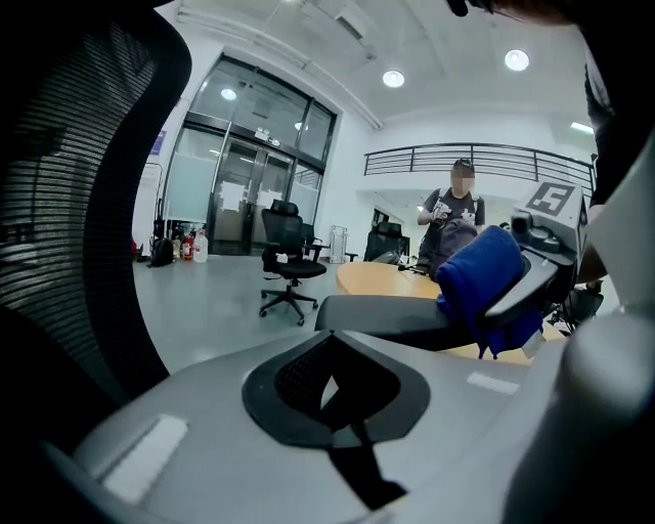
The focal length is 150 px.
What's the distance from my viewpoint to the point at (x=210, y=307)?
=> Around 1.20 m
how far away is the point at (x=340, y=229) from the camera in this shot
=> Around 4.46 m
What is the distance between the point at (x=300, y=260) and the point at (x=210, y=307), measured point to point?
=> Around 1.03 m
Which is farther out, the point at (x=300, y=260) or the point at (x=328, y=228)?
=> The point at (x=328, y=228)
How far is the point at (x=332, y=266) from me, looking through this camera?
=> Around 3.90 m
Distance of the point at (x=210, y=225) from the lens?
=> Around 2.52 m
Is the point at (x=271, y=129) in excess of 1.4 m from the lens? (Y/N)
=> Y
For the log: distance between the point at (x=271, y=129) and the point at (x=340, y=229)?
=> Around 3.14 m
